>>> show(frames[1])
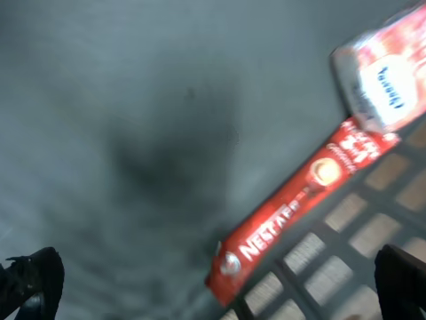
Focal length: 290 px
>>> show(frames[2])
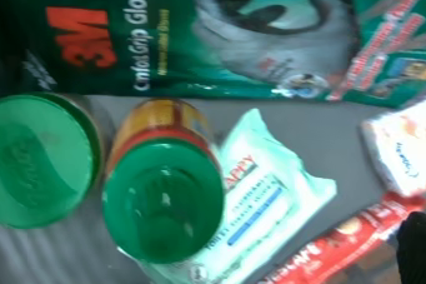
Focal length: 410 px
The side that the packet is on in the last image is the right.
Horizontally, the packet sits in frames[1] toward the right.
